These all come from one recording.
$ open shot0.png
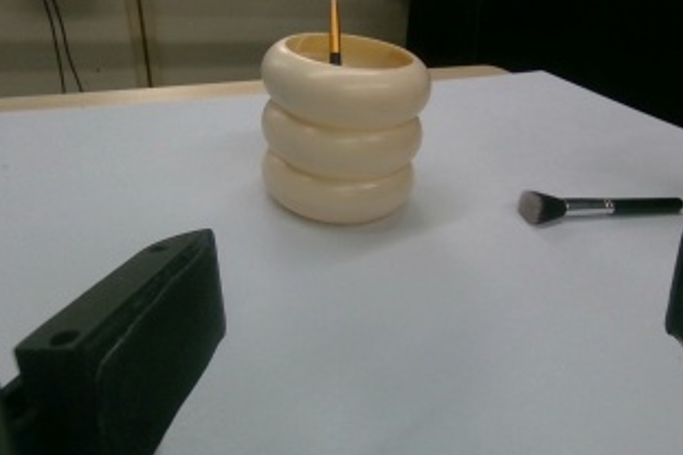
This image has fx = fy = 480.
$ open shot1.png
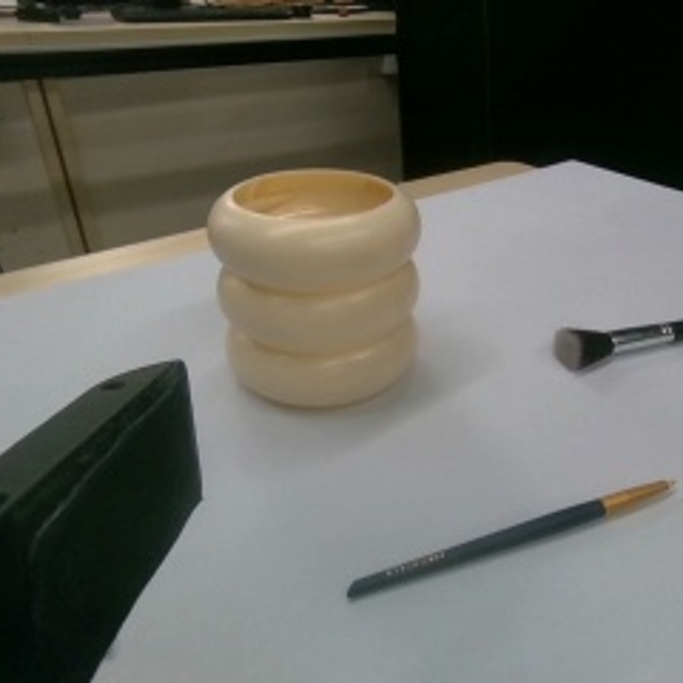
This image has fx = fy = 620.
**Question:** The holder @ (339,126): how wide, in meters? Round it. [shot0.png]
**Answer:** 0.09 m

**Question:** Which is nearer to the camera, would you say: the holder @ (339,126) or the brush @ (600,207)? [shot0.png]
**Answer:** The holder

